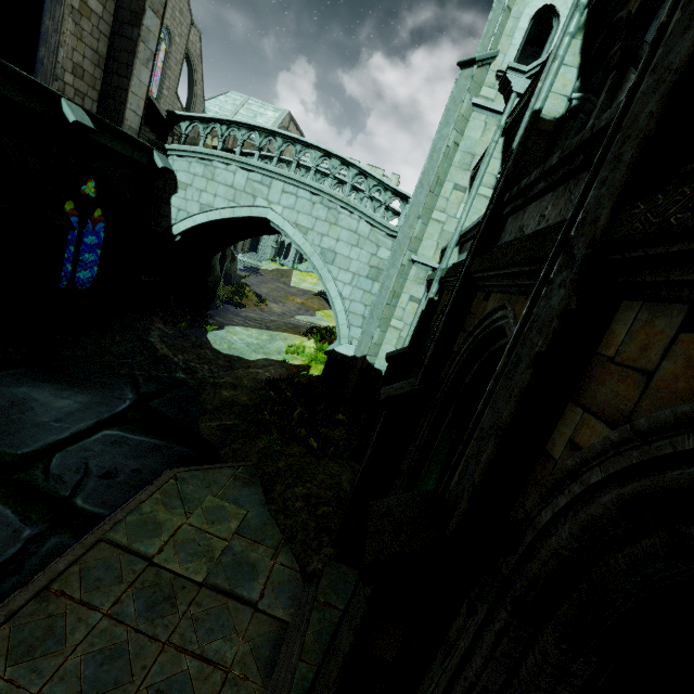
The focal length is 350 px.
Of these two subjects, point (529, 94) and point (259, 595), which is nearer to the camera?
point (259, 595)

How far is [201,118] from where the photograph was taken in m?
11.9

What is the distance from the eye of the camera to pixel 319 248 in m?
11.9

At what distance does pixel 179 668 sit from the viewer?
3867 mm

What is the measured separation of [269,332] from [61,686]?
15.0 m

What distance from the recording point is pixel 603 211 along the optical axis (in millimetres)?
1742

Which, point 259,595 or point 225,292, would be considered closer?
point 259,595

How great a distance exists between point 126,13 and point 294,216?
8.42 meters

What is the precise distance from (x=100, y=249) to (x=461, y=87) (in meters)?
12.5

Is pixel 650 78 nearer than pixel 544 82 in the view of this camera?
Yes

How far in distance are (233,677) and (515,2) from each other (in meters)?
15.9

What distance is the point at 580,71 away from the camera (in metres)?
4.33

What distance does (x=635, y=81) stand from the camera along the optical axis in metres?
1.95

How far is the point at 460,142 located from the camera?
10547mm

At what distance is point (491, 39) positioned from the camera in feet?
32.1

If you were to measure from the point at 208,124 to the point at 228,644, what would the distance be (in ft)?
46.0

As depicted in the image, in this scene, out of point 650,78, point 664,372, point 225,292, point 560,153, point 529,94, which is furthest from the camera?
point 225,292

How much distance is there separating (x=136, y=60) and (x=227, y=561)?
49.7 feet

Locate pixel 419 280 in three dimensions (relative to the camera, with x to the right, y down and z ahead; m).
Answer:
(2.37, -2.19, 11.39)

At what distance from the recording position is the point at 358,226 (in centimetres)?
1161

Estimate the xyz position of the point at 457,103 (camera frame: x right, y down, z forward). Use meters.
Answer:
(3.20, -7.08, 10.09)

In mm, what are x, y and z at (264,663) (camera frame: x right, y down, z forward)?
(-1003, 3822, 4195)

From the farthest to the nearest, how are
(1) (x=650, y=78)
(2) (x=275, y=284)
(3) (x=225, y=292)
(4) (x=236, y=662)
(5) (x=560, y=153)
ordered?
(2) (x=275, y=284)
(3) (x=225, y=292)
(4) (x=236, y=662)
(5) (x=560, y=153)
(1) (x=650, y=78)
